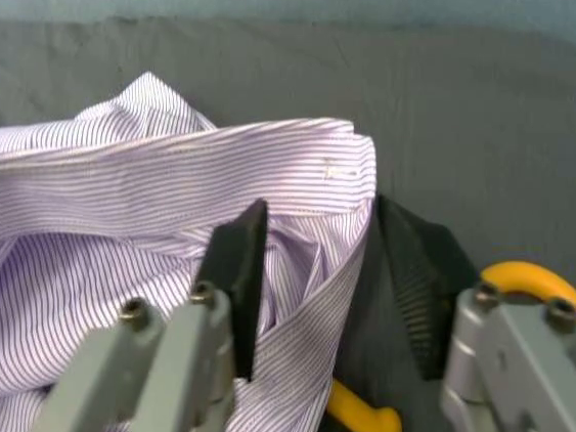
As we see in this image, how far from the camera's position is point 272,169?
0.552ft

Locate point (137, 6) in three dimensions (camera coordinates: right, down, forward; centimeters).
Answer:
(-14.0, -14.5, 31.3)

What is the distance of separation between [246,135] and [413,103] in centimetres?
13.4

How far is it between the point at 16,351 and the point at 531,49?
1.156ft

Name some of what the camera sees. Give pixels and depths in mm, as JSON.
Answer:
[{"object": "lilac shirt", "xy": [121, 185], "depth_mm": 158}]

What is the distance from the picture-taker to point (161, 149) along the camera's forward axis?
0.155 metres

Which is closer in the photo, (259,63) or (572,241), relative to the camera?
(572,241)

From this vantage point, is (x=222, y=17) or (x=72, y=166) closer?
(x=72, y=166)

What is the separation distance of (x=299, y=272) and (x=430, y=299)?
8.1 cm

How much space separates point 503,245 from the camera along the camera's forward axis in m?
0.182

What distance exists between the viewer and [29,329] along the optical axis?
0.156 metres

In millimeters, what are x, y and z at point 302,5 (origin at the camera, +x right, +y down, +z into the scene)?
(12, -130, 277)

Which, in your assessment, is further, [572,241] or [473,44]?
[473,44]

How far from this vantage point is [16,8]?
342 mm

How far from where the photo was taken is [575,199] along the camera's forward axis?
19.1 cm

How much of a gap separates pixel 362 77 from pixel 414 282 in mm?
172

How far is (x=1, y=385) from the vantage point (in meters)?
0.152

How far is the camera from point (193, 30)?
0.299m
